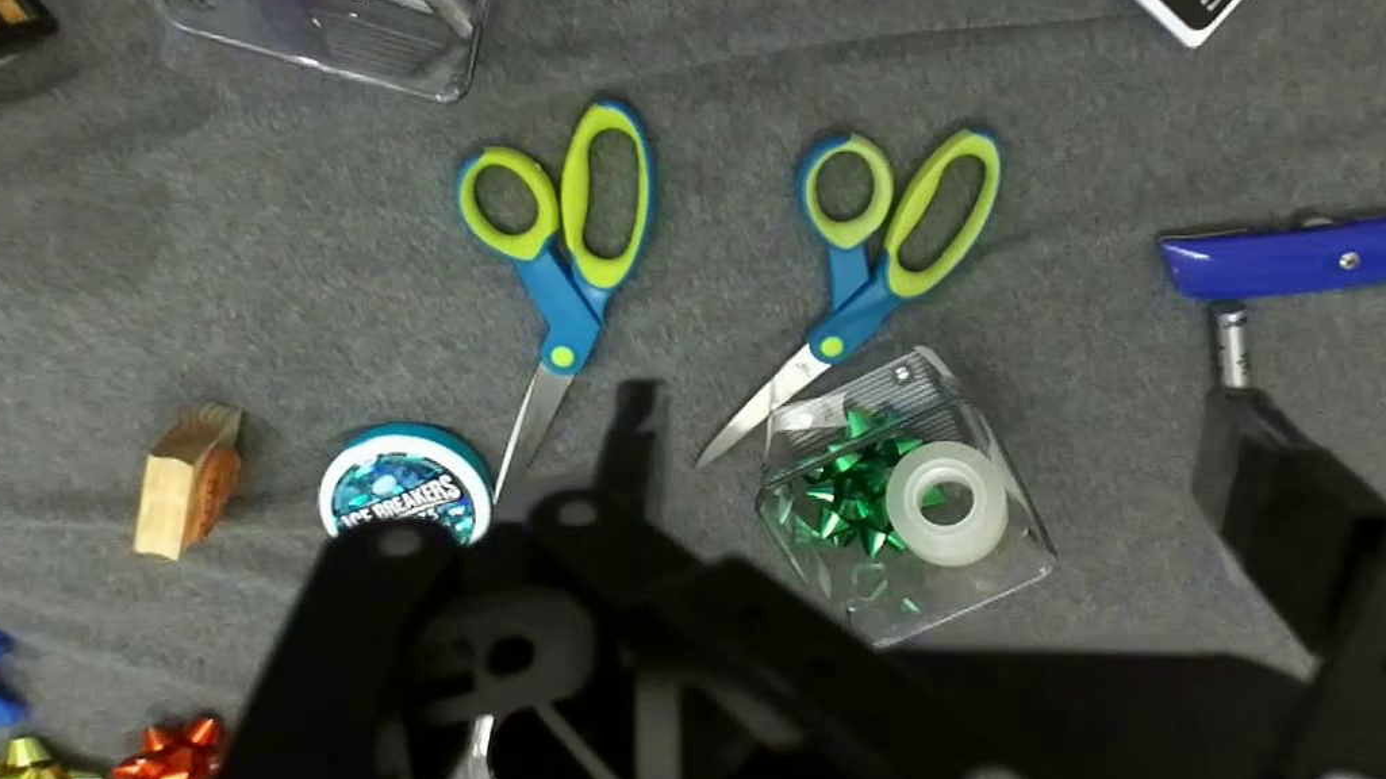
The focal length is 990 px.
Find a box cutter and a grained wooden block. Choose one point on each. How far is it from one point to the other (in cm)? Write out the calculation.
Box cutter: pixel (1321, 257), depth ≈ 44.8 cm
Grained wooden block: pixel (192, 460), depth ≈ 41.2 cm
Difference in the image plane ≈ 49.7 cm
Depth difference = 44.8 − 41.2 = 3.6 cm
Total distance = √(difference in the image plane² + depth difference²) = √(49.7² + 3.6²) = 49.8 cm
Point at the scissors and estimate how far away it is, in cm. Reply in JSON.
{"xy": [876, 287], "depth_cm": 44.1}
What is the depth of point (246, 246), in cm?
42.5
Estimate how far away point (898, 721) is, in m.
0.07
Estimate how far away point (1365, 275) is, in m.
0.45
